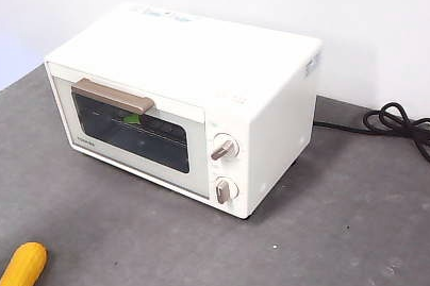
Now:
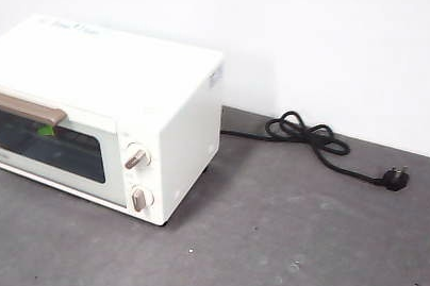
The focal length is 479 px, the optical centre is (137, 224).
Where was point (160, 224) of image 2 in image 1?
[243, 218]
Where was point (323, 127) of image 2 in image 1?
[428, 120]
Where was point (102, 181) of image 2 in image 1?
[186, 171]
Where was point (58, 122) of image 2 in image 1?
[145, 111]
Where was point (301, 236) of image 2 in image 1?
[398, 238]
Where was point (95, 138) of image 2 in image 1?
[181, 128]
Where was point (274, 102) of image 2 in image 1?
[373, 93]
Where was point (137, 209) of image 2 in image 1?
[221, 201]
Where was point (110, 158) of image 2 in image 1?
[195, 148]
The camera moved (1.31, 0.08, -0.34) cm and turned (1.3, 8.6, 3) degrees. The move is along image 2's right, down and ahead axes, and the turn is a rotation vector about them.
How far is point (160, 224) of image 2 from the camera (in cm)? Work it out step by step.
Same point in image 1: (243, 218)
Lens distortion: small
Without the rotation = (243, 218) rotated by (-1.3, -8.6, -3) degrees = (169, 225)
Disparity in x = 169 − 160 = 9 px, too small to triangulate
Estimated depth ≈ 71.9 cm
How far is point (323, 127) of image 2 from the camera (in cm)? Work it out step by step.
Same point in image 1: (428, 120)
Lens distortion: small
Without the rotation = (428, 120) rotated by (-1.3, -8.6, -3) degrees = (331, 126)
Disparity in x = 331 − 323 = 8 px, too small to triangulate
Estimated depth ≈ 86.4 cm
